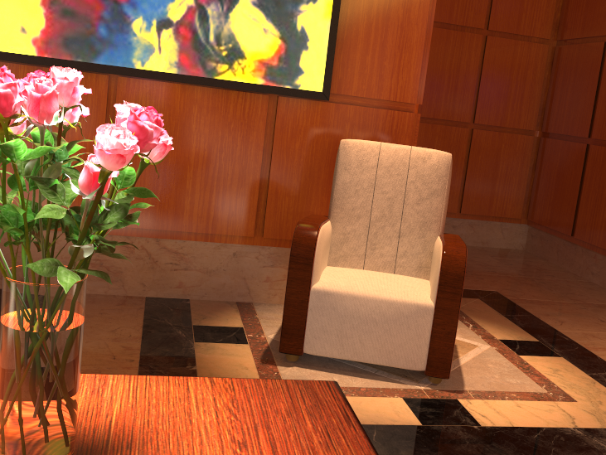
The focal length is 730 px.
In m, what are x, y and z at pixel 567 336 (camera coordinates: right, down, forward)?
(1.48, 0.61, 4.04)

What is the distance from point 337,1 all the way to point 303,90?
0.48m

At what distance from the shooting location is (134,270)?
3.88m

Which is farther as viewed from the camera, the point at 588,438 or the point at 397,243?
the point at 397,243

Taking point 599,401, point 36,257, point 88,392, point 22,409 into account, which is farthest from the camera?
point 36,257

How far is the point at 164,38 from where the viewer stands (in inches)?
141

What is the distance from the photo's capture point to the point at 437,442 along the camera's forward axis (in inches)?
101

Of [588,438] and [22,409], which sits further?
[588,438]

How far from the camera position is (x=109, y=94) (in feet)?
12.1

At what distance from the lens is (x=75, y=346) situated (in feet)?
3.69

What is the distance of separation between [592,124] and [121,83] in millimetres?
3811

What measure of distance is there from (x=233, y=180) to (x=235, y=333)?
0.83 metres

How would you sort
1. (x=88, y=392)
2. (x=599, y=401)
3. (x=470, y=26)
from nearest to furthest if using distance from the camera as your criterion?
(x=88, y=392)
(x=599, y=401)
(x=470, y=26)

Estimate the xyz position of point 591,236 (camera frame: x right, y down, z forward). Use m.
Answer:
(2.23, 0.07, 5.57)

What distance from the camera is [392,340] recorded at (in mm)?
3076

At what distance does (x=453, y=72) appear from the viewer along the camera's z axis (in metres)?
6.20

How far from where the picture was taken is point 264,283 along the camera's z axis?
4.02 m

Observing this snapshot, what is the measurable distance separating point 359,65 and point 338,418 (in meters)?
2.73

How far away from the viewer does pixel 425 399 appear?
2.95m

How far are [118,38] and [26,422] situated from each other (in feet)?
9.07

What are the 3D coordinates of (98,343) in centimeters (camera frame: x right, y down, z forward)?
(-87, 49, 317)

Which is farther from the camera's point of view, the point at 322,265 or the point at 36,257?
the point at 36,257

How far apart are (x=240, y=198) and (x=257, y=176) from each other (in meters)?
0.15
